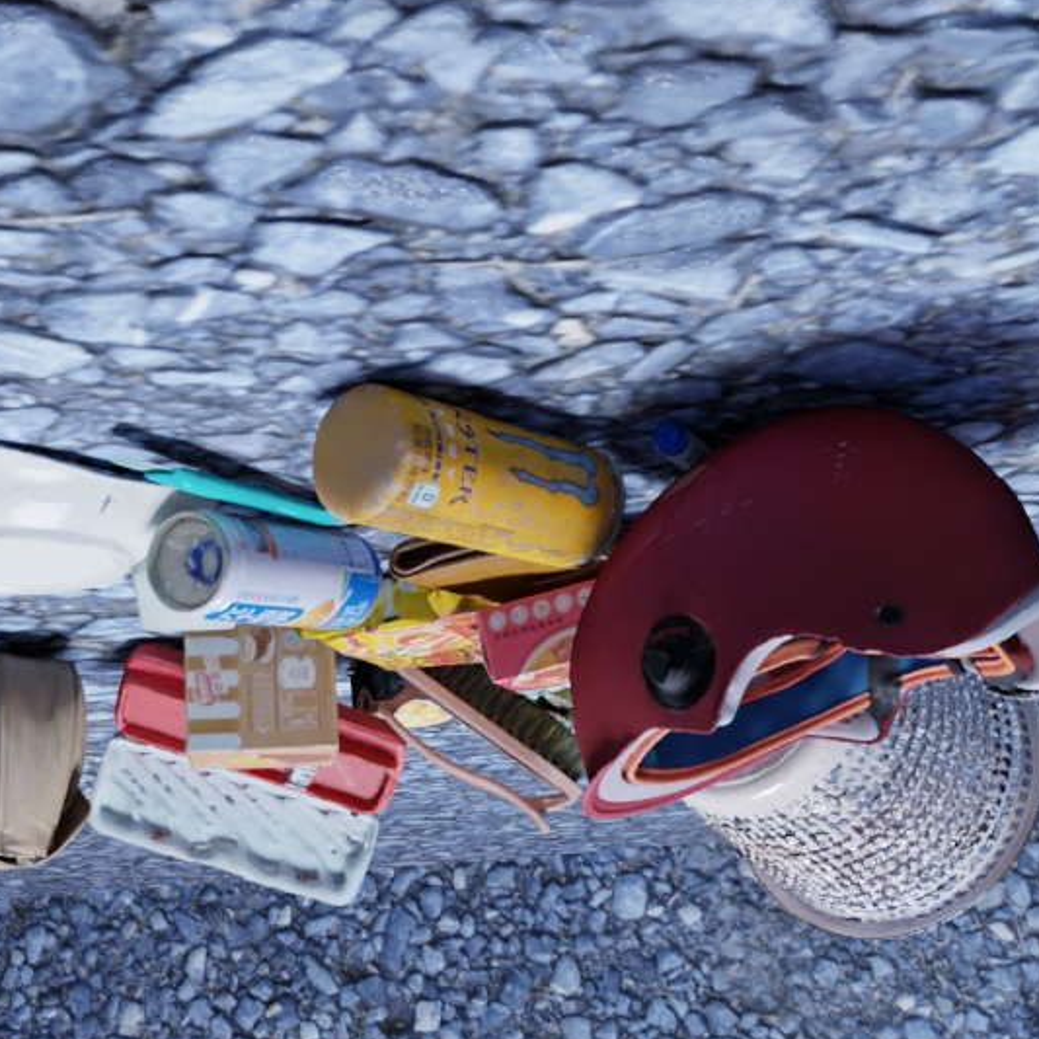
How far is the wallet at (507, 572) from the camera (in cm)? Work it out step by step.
Endpoints: (389, 552), (594, 575)
Real span ≈ 11.4 cm
Apparent span = √((594 - 389)² + (575 - 552)²) = 206 px
Focal length ≈ 1790 px
Depth = focal length × real span / apparent span = 1790 × 11.4 / 206 = 99.1 cm
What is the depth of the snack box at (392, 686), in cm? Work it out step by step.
Endpoints: (349, 686), (451, 718)
Real span ≈ 7.8 cm
Apparent span = √((451 - 349)² + (718 - 686)²) = 107 px
Depth = focal length × real span / apparent span = 1790 × 7.8 / 107 = 130.5 cm
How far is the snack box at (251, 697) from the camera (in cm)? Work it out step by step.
Endpoints: (184, 697), (336, 697)
Real span ≈ 9.7 cm
Apparent span = 336 - 184 = 152 px
Depth = focal length × real span / apparent span = 1790 × 9.7 / 152 = 114.2 cm
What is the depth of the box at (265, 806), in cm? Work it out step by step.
Endpoints: (117, 699), (395, 791)
Real span ≈ 20.2 cm
Apparent span = √((395 - 117)² + (791 - 699)²) = 293 px
Depth = focal length × real span / apparent span = 1790 × 20.2 / 293 = 123.4 cm
